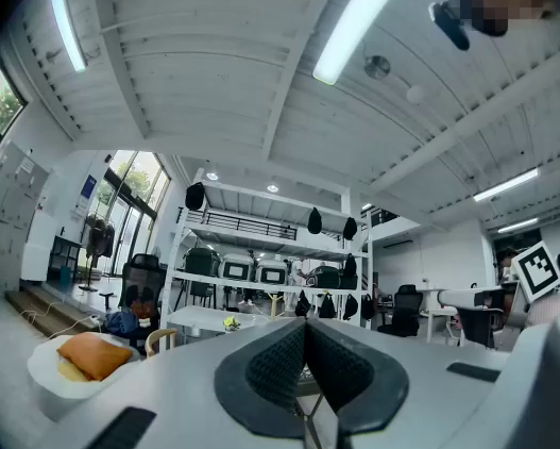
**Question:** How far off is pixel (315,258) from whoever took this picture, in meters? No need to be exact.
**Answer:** approximately 2.07 meters

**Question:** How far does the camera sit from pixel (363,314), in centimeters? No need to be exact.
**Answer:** approximately 137 centimeters

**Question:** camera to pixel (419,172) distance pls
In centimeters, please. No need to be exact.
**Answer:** approximately 203 centimeters

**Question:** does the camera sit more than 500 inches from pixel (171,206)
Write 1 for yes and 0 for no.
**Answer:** 0

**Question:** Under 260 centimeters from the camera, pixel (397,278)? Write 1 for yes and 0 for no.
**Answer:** 0

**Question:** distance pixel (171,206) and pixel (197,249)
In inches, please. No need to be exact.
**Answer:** approximately 251 inches

